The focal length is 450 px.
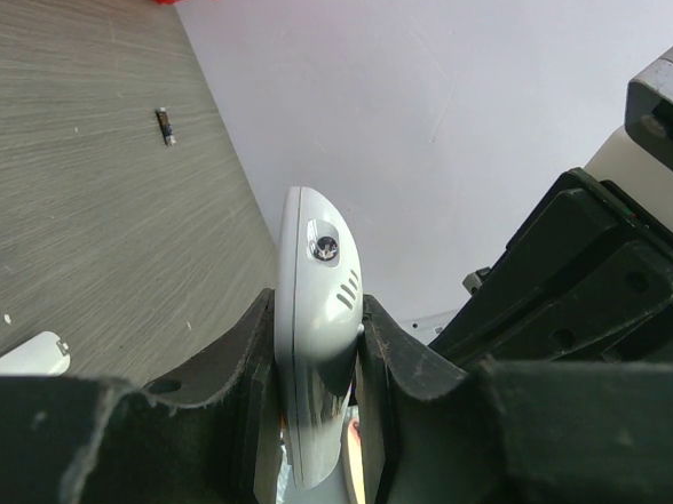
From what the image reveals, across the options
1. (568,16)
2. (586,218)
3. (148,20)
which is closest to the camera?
(586,218)

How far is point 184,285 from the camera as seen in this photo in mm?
434

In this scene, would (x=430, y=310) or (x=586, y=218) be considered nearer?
(x=586, y=218)

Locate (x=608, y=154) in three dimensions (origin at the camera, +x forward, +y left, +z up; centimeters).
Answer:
(17.6, -10.7, 3.8)

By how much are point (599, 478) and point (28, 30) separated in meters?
0.427

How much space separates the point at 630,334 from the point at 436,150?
0.590 m

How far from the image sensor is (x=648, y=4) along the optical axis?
25.51 inches

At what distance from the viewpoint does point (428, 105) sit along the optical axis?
71.1cm

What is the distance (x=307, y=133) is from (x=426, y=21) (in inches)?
9.75

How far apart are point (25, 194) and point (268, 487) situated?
0.272m

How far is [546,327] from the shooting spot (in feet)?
0.567

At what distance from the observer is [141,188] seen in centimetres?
41.3

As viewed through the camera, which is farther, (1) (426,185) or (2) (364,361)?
(1) (426,185)

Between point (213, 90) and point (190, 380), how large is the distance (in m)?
0.723

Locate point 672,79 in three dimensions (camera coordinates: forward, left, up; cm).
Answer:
(13.2, -9.9, 5.1)

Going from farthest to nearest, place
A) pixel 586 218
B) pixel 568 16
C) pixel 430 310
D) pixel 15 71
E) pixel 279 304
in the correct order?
pixel 430 310 → pixel 568 16 → pixel 15 71 → pixel 586 218 → pixel 279 304

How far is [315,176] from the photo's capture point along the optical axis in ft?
2.480

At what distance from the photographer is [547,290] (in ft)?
0.583

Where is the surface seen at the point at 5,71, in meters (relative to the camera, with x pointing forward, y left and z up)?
(0.294, 0.223, 0.122)

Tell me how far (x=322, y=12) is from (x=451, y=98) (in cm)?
24.0

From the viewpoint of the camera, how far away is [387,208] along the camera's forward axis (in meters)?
0.767

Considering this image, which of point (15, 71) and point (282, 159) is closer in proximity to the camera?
point (15, 71)

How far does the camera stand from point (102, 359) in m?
0.299
